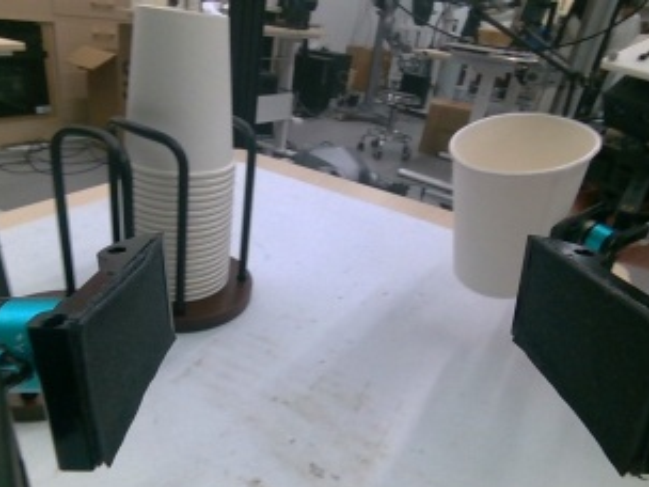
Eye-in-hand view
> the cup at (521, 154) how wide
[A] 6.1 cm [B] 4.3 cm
A
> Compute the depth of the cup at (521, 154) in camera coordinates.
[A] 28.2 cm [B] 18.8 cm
A
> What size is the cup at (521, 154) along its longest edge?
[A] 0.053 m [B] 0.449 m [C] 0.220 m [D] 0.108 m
D
